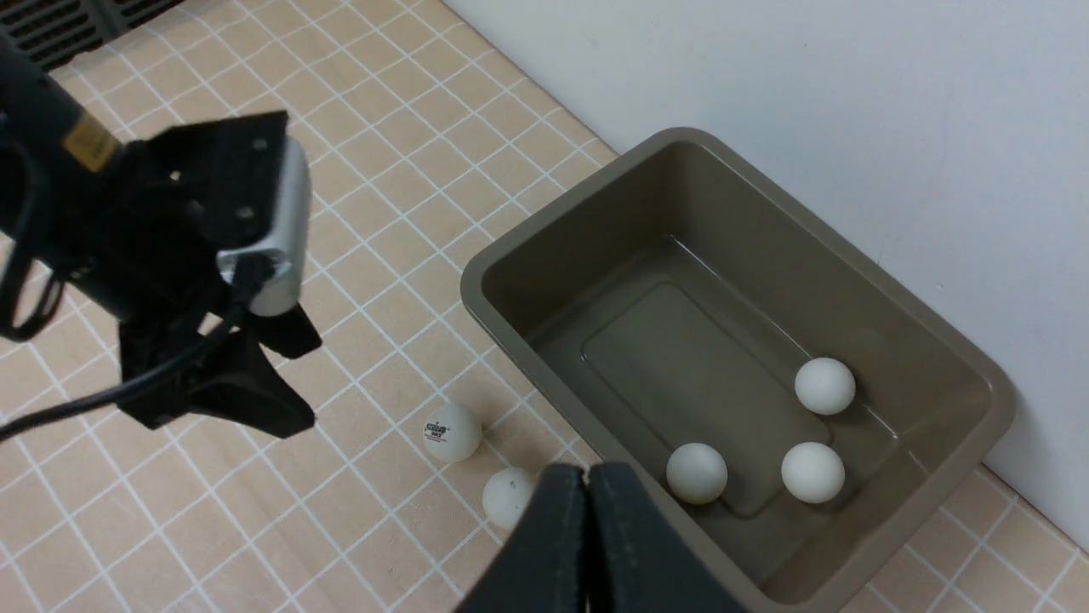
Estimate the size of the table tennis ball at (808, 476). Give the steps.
Real size ≈ 3.9 cm
Endpoints: (792, 493), (834, 451)
Size in pixels = √((834 − 792)² + (493 − 451)²) = 59 px
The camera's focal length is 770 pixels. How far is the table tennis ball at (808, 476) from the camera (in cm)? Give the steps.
Depth = focal length × real size ÷ size in pixels = 770 × 3.9 ÷ 59 = 50.9 cm
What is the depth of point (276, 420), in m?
0.377
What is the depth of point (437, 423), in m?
0.513
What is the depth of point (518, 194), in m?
0.657
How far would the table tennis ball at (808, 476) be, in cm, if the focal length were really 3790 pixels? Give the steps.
Depth = focal length × real size ÷ size in pixels = 3790 × 3.9 ÷ 59 = 250.5 cm
